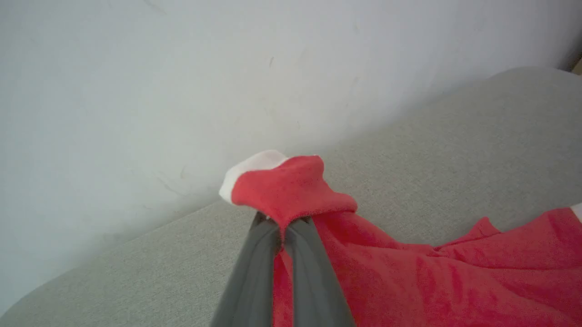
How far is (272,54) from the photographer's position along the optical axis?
1.049 feet

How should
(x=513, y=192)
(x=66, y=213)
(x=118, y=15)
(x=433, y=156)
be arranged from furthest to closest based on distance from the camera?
1. (x=66, y=213)
2. (x=433, y=156)
3. (x=513, y=192)
4. (x=118, y=15)

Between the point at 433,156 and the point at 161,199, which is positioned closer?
the point at 433,156

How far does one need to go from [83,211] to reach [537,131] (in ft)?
2.444

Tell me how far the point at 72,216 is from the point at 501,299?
0.574 meters

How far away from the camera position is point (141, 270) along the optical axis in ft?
0.880

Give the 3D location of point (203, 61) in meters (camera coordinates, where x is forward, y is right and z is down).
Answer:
(0.292, -0.111, -0.126)

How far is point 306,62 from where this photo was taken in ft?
1.138

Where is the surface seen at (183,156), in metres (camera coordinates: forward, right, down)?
(0.375, -0.177, -0.001)

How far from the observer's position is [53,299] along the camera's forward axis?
263 mm

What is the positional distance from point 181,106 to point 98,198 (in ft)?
0.719

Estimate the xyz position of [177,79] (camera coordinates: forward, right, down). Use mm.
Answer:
(294, -147, -103)

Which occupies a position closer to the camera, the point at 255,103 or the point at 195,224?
the point at 195,224

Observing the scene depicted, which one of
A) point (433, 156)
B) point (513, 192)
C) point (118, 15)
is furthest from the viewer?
point (433, 156)

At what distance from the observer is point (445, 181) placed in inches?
11.24

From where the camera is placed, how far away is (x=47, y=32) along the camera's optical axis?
0.216m

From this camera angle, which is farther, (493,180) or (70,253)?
(70,253)

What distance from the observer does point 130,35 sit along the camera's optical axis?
246 millimetres

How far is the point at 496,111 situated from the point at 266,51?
40.7cm

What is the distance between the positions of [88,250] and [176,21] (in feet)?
1.532

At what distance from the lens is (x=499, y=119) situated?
36.4 cm

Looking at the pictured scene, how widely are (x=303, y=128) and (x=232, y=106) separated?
0.477 ft

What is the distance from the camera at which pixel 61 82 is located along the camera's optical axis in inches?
9.75
